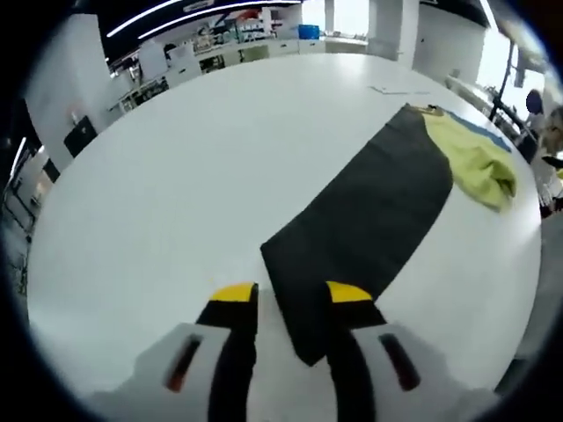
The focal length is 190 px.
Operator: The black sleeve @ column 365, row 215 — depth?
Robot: 0.165 m
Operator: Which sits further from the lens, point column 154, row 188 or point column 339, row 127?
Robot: point column 339, row 127
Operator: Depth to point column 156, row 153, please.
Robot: 0.257 m
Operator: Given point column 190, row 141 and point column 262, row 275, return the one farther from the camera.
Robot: point column 190, row 141
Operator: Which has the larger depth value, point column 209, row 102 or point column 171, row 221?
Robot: point column 209, row 102
